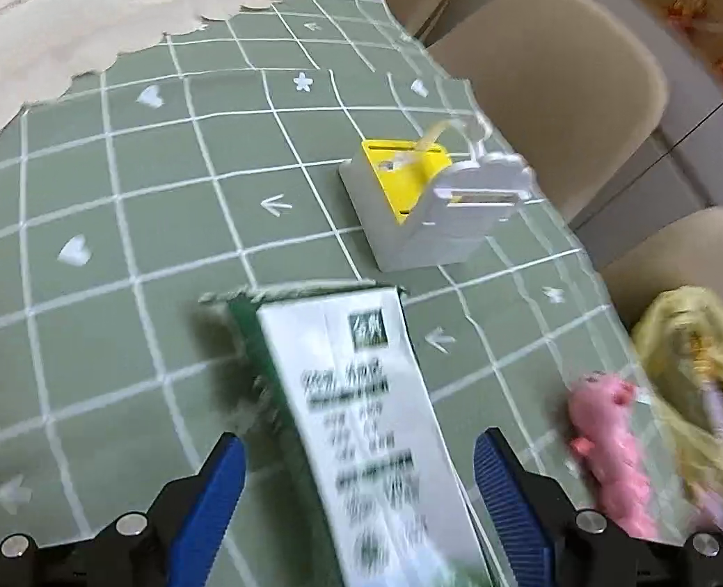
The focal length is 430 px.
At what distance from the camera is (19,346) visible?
13.1cm

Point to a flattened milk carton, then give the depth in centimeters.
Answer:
[369,448], 14.2 centimeters

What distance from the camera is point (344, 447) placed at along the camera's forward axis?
0.452 ft

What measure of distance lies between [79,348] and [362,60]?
291 mm

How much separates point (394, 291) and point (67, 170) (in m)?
0.174

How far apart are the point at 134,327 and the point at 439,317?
0.469ft

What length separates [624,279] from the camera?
0.372 meters

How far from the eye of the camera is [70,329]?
14.4 centimetres

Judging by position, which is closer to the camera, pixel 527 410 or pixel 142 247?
pixel 142 247

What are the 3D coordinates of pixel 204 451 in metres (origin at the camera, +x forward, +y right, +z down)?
(0.144, -0.059, 0.058)

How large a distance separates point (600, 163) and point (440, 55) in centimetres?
38.8

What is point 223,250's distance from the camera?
187mm

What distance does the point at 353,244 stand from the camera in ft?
0.704

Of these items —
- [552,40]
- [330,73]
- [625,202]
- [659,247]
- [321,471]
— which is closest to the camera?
[321,471]

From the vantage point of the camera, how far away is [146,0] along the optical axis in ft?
0.757

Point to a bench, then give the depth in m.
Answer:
(13,323), 0.133 m

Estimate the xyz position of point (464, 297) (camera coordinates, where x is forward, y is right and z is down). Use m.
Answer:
(0.226, 0.055, 0.002)

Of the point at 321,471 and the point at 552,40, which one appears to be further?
the point at 552,40

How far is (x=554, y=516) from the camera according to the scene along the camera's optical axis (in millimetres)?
73
